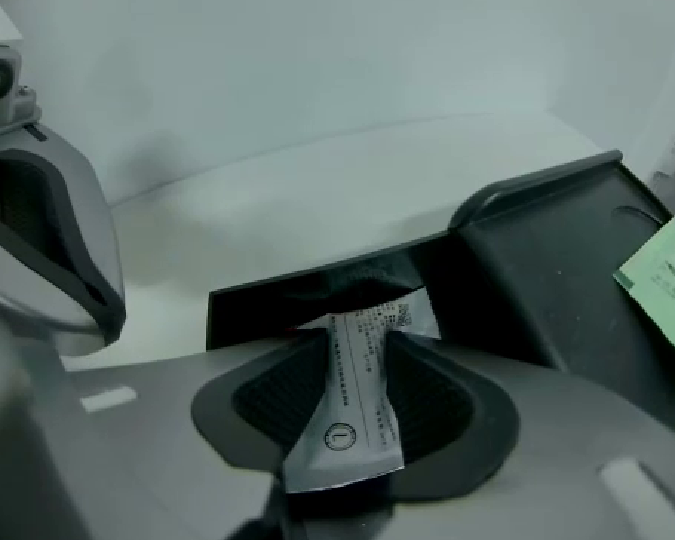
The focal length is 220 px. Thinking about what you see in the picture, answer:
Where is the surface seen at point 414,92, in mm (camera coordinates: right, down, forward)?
(92, -215, 208)

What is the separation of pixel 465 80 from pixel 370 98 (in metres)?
0.138

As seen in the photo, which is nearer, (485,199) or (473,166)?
(485,199)

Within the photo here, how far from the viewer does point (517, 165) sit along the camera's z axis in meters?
0.184

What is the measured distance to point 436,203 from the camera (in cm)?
17.6

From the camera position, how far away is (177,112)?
17.9cm

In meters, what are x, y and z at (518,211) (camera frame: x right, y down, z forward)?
(0.075, -0.021, 0.073)

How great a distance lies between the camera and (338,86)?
19.3cm

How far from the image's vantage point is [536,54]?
0.499 feet

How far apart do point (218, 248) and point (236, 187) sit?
0.253 feet

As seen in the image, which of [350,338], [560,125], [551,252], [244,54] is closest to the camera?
[551,252]

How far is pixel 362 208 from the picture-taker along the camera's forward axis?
18.5 centimetres

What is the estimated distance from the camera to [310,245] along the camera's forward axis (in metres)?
0.176

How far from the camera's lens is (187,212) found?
8.51 inches

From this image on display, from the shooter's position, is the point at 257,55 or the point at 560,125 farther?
the point at 560,125

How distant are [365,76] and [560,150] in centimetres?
28.1

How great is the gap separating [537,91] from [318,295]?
0.460 m

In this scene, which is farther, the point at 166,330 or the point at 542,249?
the point at 166,330

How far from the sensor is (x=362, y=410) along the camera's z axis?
108 millimetres

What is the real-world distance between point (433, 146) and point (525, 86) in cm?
22.9

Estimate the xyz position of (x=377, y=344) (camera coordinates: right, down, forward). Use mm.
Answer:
(19, 38, 111)

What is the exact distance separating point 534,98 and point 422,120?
23.5cm

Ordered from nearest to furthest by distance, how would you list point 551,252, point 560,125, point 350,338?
point 551,252 → point 350,338 → point 560,125
